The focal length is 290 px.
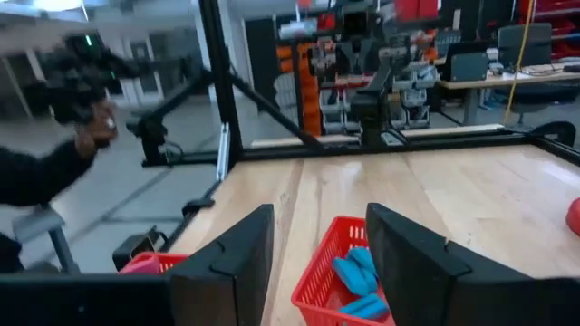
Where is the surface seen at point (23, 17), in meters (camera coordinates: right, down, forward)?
(-3.465, -1.882, 3.756)

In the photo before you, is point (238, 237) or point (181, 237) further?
point (181, 237)

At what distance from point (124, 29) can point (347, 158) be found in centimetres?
459.7

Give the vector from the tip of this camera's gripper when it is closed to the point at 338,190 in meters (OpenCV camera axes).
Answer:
(0.080, 0.034, 0.467)

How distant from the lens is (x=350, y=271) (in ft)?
1.08

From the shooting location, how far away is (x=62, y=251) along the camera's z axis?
34.74 inches

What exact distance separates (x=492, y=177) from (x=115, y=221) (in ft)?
8.24

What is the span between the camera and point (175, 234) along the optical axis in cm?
48.3

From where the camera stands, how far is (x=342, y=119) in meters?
2.52

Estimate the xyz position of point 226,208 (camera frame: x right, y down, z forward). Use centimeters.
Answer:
(-12.6, 8.5, 55.7)

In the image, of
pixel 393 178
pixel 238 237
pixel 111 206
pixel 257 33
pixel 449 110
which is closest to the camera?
pixel 238 237

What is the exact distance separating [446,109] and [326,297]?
3673 millimetres

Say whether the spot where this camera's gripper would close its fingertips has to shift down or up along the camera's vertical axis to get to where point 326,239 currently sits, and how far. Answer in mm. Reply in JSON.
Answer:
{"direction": "down", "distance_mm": 69}

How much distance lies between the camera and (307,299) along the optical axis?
0.926 feet

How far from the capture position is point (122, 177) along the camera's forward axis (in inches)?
125.88

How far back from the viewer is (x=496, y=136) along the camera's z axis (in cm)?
71.3

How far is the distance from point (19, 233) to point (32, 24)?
177.81 inches

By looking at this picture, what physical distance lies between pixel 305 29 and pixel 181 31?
2470mm

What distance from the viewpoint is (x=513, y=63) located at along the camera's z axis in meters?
2.36

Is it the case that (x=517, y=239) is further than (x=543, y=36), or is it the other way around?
(x=543, y=36)

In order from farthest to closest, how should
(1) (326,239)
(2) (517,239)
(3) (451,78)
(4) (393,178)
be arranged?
1. (3) (451,78)
2. (4) (393,178)
3. (2) (517,239)
4. (1) (326,239)

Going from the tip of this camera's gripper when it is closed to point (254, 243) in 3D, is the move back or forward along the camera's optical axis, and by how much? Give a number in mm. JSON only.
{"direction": "back", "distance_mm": 35}

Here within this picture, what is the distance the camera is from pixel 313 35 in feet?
8.38

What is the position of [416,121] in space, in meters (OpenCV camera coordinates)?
(0.941, -0.319, 2.224)

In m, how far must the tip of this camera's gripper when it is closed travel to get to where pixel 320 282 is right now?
0.23

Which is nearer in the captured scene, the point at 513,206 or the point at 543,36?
the point at 513,206

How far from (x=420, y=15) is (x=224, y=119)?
1866 mm
